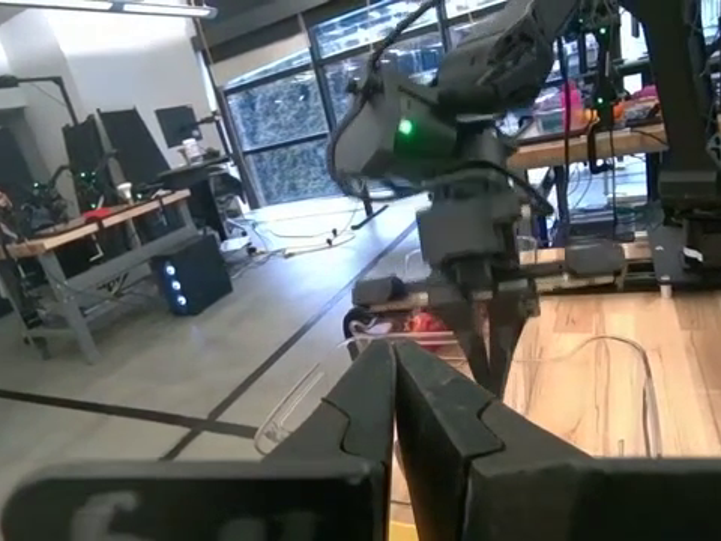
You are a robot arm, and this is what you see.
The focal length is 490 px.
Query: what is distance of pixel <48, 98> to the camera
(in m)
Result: Approx. 4.32 m
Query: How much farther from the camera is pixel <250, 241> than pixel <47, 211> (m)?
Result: Approx. 1.28 m
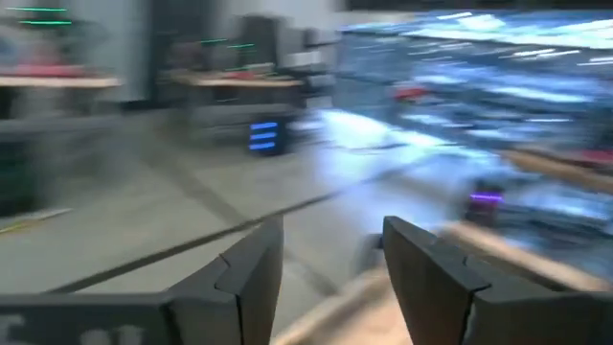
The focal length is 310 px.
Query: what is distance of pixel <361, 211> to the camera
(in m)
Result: Approx. 2.62 m
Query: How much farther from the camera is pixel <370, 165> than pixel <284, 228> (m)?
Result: Approx. 1.45 m
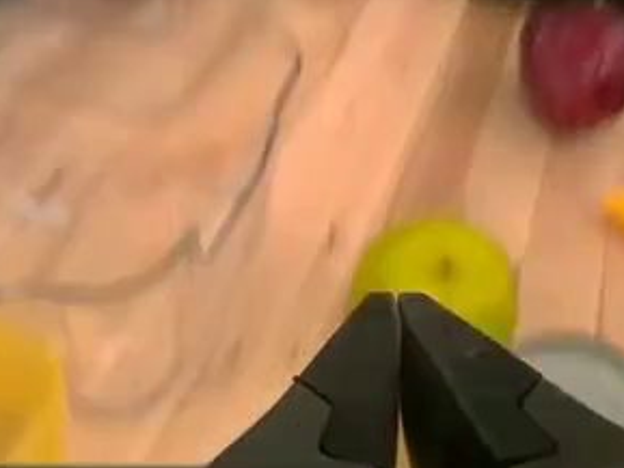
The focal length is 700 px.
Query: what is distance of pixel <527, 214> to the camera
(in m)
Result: Approx. 0.41 m
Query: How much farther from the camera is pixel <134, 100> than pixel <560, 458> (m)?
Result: Approx. 0.39 m
